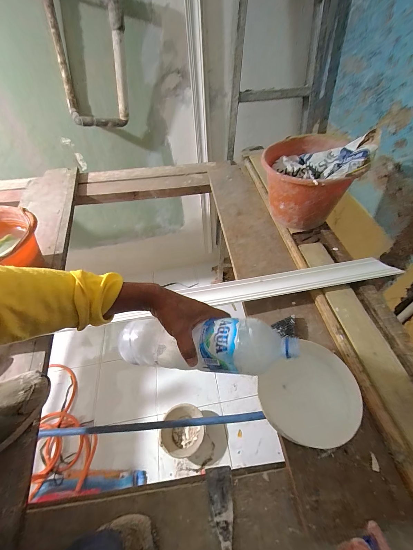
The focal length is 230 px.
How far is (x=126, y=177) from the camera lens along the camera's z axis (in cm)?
113.7

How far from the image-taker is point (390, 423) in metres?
0.42

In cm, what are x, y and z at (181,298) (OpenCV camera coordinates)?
(-4.2, 4.0, 38.5)

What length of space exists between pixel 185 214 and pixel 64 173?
88.1cm

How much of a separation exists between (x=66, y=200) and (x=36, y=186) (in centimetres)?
20.2

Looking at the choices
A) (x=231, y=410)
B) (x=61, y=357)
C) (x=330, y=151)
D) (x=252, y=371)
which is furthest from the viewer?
(x=61, y=357)

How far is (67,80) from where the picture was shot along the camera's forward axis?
1164 mm

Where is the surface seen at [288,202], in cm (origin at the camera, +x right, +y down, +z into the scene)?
(24.1, -21.3, 67.6)

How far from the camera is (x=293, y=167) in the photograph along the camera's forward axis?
68.5cm

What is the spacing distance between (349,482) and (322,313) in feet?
1.04

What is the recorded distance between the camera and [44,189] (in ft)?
3.40

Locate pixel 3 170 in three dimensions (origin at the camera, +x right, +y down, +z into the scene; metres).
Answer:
(-1.214, -0.625, 1.385)

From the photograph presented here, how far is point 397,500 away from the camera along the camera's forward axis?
0.38 m

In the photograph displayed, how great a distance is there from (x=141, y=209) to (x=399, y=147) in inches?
57.75

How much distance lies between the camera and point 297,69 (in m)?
1.12

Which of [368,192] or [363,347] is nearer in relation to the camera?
[363,347]

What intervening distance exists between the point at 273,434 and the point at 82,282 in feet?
4.82

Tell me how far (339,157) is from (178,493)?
0.89 metres

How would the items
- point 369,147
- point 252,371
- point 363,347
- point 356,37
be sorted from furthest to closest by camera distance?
point 356,37 > point 369,147 > point 363,347 > point 252,371

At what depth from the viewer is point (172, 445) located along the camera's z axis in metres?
1.34

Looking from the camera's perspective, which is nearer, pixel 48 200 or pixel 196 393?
pixel 48 200

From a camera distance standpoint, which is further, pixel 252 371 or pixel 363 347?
pixel 363 347

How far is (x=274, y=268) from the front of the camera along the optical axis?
694 millimetres
